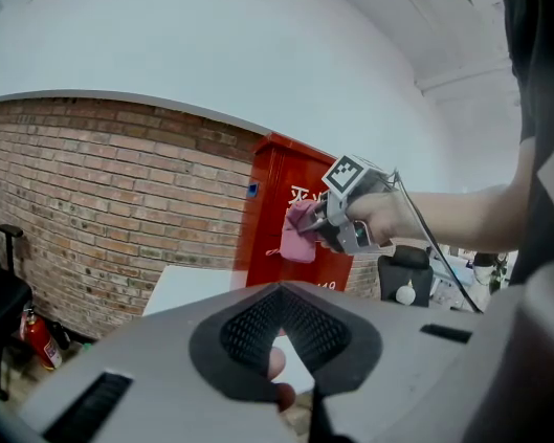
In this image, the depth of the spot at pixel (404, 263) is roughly 1043 mm.
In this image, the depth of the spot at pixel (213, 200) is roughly 694 mm.
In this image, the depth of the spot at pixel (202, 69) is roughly 430 mm.
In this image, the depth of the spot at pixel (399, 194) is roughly 195 mm.
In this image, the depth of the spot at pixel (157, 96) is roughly 399 mm.
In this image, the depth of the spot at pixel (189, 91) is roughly 440 mm.
